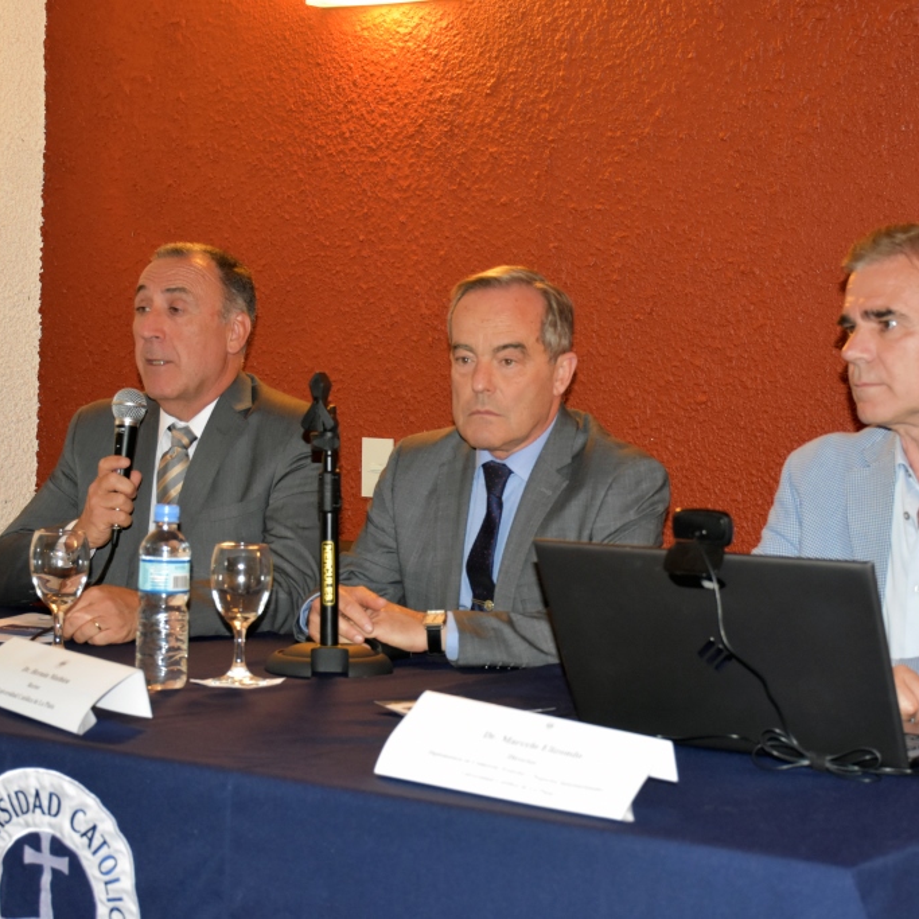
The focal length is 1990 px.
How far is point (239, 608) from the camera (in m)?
2.355
